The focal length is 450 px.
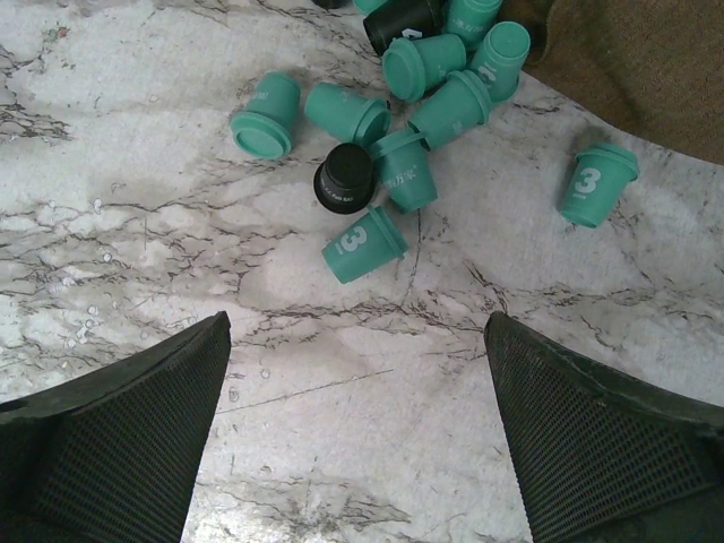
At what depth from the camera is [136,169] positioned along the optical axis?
27.1 cm

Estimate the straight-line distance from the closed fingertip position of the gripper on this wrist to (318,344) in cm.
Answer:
12.1

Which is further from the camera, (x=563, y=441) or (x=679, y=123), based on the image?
(x=679, y=123)

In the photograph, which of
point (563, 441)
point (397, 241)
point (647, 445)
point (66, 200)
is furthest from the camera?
point (66, 200)

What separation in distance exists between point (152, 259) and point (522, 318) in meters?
0.228

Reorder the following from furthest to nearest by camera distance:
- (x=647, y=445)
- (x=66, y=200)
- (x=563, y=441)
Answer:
(x=66, y=200)
(x=563, y=441)
(x=647, y=445)

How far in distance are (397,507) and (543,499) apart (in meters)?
0.178

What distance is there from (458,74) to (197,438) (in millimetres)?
229

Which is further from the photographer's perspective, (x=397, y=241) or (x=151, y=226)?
(x=151, y=226)

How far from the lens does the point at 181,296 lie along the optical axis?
0.265 metres

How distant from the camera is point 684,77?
227mm

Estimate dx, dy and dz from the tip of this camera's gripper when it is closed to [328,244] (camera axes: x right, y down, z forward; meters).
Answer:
(-0.015, -0.035, 0.105)

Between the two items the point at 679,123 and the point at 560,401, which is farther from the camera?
the point at 679,123

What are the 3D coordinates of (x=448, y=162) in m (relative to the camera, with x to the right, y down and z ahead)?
(0.053, -0.071, 0.280)

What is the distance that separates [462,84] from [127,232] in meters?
0.217

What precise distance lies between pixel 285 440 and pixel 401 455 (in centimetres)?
6.8

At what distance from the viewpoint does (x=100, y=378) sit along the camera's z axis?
0.091 metres

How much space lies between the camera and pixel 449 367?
0.878 ft

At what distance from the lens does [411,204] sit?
254 millimetres

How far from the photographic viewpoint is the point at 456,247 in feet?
0.903

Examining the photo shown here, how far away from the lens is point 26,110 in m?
0.272

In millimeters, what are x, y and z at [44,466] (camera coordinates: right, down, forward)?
(-46, 28, 63)

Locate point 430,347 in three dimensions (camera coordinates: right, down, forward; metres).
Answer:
(0.040, 0.044, 0.268)

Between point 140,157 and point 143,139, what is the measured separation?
0.038 ft

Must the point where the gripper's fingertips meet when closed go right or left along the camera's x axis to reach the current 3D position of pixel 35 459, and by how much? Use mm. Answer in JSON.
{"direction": "left", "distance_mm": 40}

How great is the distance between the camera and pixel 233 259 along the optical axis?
0.880ft

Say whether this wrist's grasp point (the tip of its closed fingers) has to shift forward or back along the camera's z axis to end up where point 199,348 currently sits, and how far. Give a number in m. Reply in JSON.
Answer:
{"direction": "back", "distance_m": 0.028}
